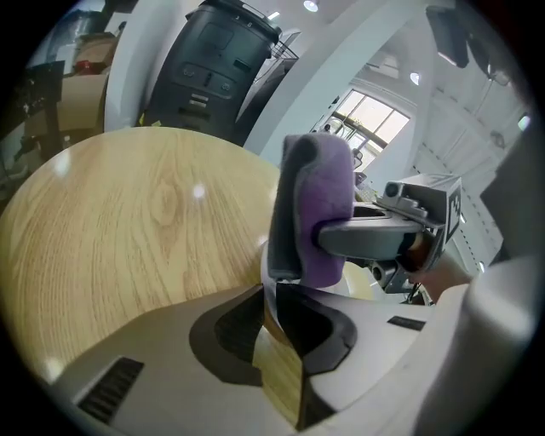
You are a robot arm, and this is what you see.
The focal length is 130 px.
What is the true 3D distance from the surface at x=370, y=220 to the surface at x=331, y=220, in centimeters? 3.5 cm
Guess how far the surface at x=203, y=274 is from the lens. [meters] 0.087 m
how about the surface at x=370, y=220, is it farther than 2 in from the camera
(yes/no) Yes
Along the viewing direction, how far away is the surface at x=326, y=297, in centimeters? 6.8 cm
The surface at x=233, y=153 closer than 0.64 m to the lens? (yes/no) Yes
